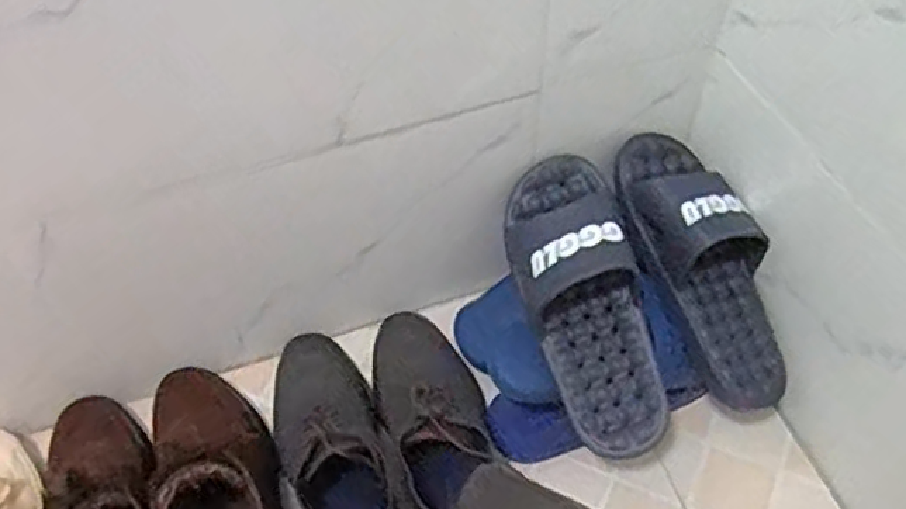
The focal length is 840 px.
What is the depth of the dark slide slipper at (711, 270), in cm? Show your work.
Edge pixels: (643, 132), (778, 401)
True span parallel to the image plane ~ 28.3 cm
Span in pixels = sqrt((778 - 643)**2 + (401 - 132)**2) = 301 px
Distance from the camera = focal length * true span / span in pixels = 840 * 28.3 / 301 = 79.0 cm
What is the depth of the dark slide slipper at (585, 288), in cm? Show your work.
Edge pixels: (538, 161), (637, 455)
True span parallel to the image plane ~ 27.8 cm
Span in pixels = sqrt((637 - 538)**2 + (455 - 161)**2) = 310 px
Distance from the camera = focal length * true span / span in pixels = 840 * 27.8 / 310 = 75.3 cm
